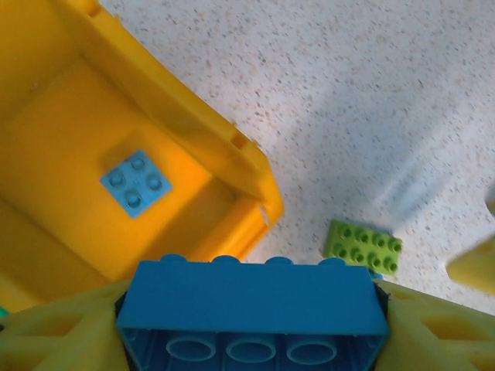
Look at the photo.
- What's the z-distance of the blue brick at pixel (251, 297) from the camera?
- 2.8 in
- Find the true width of the small blue plate at pixel (135, 182).
- 1.2 in
- Any idea how far the small blue plate at pixel (135, 182) is from the blue brick at pixel (251, 297)?
- 5.4 in
